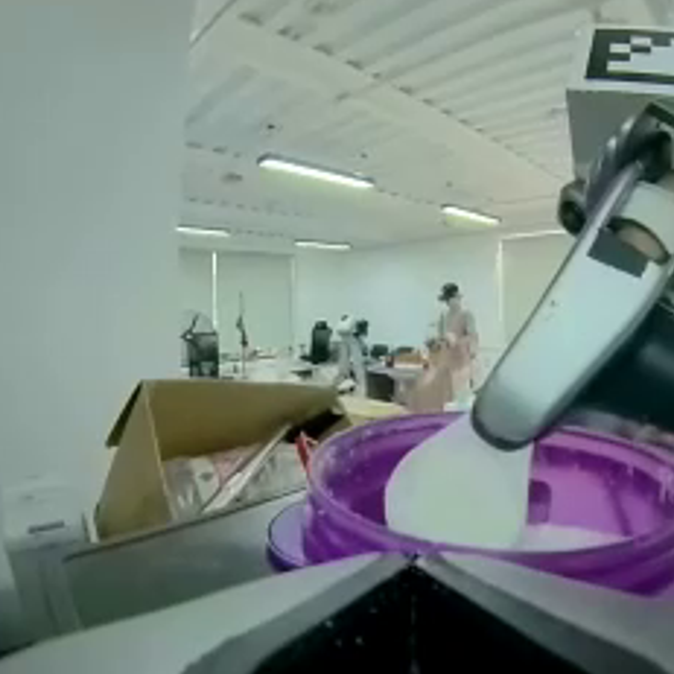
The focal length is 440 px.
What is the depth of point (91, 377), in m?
1.10
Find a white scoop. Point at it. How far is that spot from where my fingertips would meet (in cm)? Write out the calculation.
Where the fingertips would meet: at (433, 539), depth ≈ 11.0 cm
White scoop: at (459, 477), depth ≈ 13.9 cm
Ahead = object depth − fingertip depth = 13.9 − 11.0 = 2.9 cm
Right of the fingertips ≈ 1.0 cm
Down from the fingertips ≈ -0.8 cm
Distance = √(ahead² + right² + down²) = √(2.9² + 1.0² + (-0.8)²) = 3.2 cm
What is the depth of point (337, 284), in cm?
504.1
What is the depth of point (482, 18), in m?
1.94
